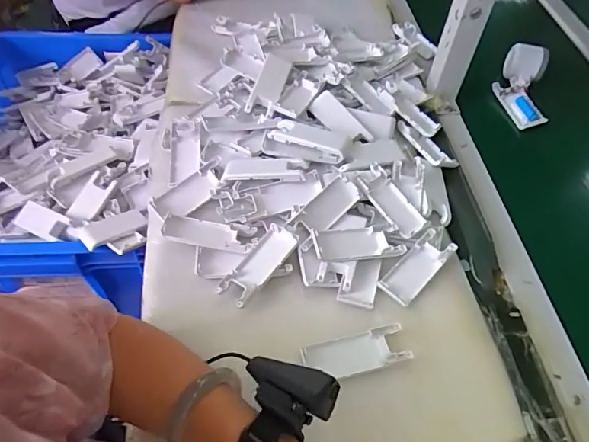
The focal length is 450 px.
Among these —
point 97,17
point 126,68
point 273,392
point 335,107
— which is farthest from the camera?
point 97,17

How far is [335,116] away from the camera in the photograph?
2.059 ft

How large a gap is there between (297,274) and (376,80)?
1.204 feet

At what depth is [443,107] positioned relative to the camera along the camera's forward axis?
27.19 inches

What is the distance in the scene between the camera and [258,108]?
60.8cm

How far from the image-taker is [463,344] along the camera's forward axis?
0.444 metres

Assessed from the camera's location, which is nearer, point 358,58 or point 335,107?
point 335,107

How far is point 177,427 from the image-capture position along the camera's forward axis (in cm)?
34.3

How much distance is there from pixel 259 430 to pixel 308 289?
0.174 m

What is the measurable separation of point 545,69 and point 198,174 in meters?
0.599

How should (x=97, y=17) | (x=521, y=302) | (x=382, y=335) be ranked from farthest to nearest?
(x=97, y=17), (x=521, y=302), (x=382, y=335)

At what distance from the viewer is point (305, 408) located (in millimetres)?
321

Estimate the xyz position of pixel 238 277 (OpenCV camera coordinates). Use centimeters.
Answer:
(-5.9, 6.0, 47.6)

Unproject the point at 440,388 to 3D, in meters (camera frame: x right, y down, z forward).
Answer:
(0.138, 0.158, 0.421)

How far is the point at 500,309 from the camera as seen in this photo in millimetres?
490

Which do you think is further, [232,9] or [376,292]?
[232,9]

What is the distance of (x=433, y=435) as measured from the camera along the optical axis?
403 mm

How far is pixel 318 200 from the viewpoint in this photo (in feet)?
1.694

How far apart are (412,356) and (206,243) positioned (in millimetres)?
249

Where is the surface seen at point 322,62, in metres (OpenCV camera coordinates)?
(0.042, -0.235, 0.663)

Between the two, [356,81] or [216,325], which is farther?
[356,81]

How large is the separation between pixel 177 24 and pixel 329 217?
557 millimetres

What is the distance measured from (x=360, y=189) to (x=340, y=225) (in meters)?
0.055
